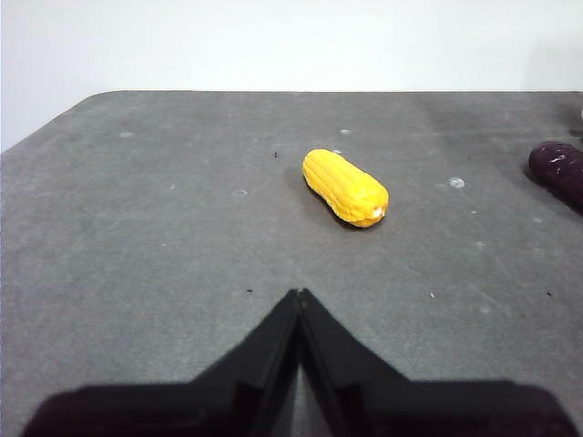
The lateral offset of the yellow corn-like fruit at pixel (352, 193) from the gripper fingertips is 4.7 centimetres right.
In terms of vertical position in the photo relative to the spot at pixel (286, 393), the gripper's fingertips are further up.
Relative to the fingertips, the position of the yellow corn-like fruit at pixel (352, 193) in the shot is higher.
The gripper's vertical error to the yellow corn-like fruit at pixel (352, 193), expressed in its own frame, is 3.5 centimetres down.
